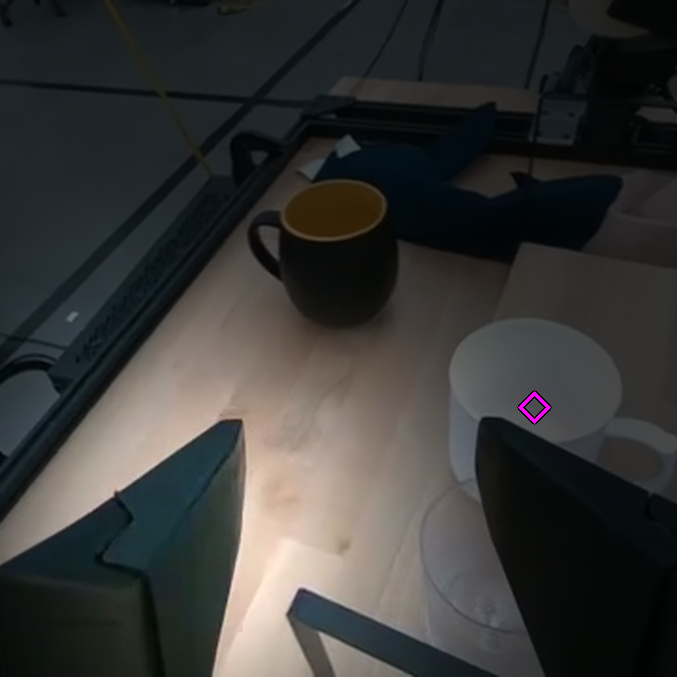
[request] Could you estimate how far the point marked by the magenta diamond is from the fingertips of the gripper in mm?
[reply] 243 mm
